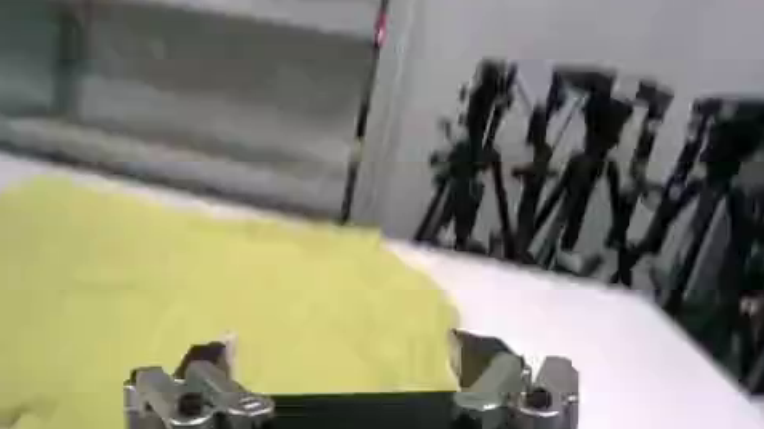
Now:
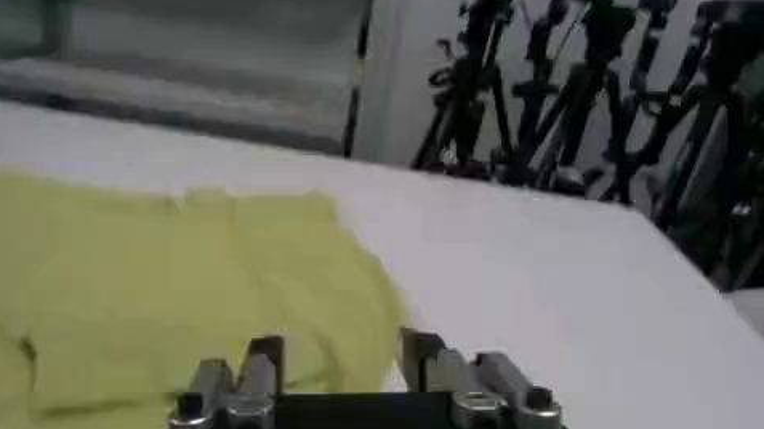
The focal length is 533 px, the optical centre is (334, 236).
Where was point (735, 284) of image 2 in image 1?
[749, 383]
